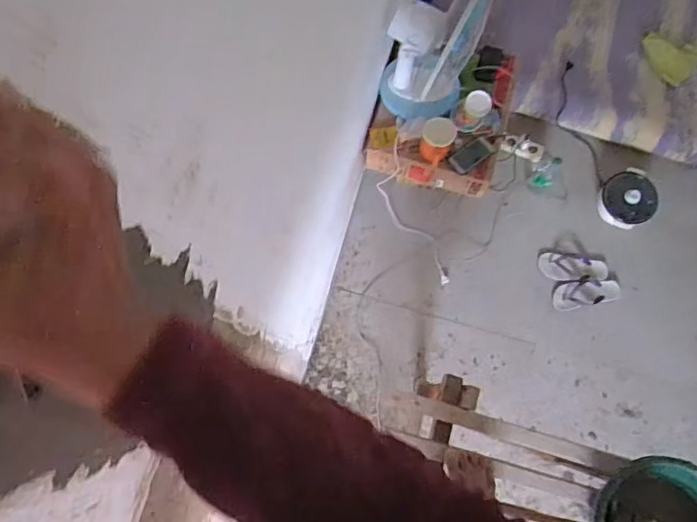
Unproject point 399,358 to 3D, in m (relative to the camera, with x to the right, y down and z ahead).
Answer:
(0.182, 0.353, 2.034)

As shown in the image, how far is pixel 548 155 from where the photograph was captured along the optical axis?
2.061 m

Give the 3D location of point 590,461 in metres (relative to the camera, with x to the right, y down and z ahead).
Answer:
(0.524, 0.434, 1.220)

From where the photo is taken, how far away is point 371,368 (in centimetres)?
204.5

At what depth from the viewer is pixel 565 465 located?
51.09 inches

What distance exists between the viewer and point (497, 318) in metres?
2.030

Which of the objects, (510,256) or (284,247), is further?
(510,256)

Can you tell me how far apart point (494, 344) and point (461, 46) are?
3.449ft

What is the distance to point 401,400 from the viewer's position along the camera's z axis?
4.053 ft

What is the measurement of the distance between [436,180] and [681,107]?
859mm

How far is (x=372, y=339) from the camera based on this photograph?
2.071m

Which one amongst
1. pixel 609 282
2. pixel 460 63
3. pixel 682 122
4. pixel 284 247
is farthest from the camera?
pixel 609 282

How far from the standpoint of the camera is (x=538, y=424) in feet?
6.909

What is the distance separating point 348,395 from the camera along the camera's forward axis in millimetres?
2051

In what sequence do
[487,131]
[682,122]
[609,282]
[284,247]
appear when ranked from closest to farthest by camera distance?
[284,247] < [487,131] < [682,122] < [609,282]

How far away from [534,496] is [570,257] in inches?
33.09

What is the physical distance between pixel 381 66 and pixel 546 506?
1.587 meters

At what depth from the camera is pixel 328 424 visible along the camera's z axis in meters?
0.282

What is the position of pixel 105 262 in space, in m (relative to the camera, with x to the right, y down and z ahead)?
(-0.097, 0.001, 0.226)

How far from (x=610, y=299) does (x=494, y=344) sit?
1.691 feet

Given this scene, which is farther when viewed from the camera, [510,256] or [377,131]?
[510,256]

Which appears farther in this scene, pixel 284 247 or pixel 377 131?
pixel 377 131

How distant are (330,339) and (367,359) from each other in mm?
153
